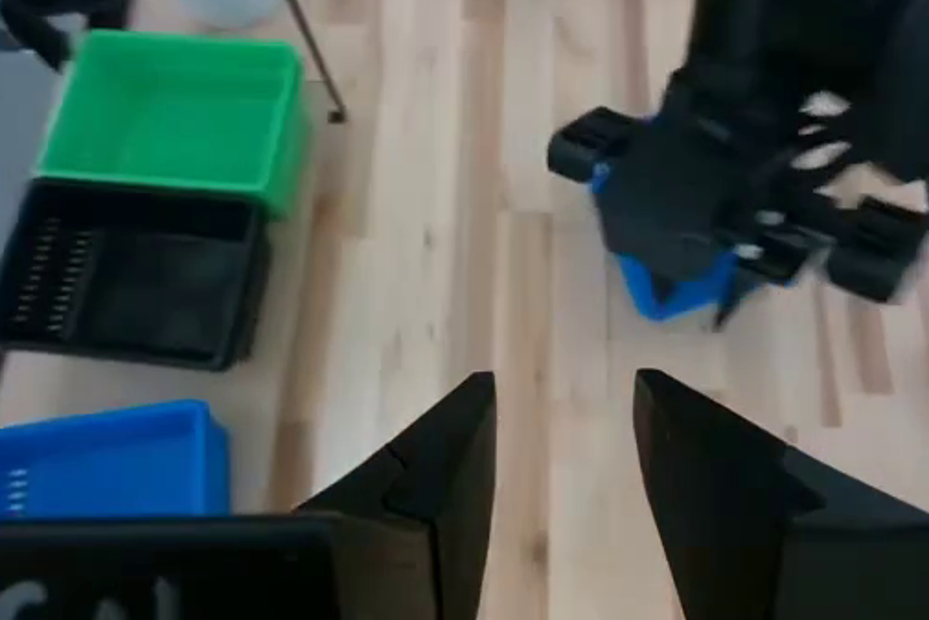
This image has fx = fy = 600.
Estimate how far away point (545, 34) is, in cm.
55.2
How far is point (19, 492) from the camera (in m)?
0.385
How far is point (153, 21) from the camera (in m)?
0.564
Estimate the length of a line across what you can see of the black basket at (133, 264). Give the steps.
Physical size ≈ 16.5 cm
Opposite edges: (4, 259), (262, 288)
Size in the image = √((262 - 4)² + (288 - 259)²) = 260 px
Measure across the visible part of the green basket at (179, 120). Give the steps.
Physical size ≈ 16.4 cm
Opposite edges: (64, 92), (307, 134)
Size in the image = √((307 - 64)² + (134 - 92)²) = 247 px
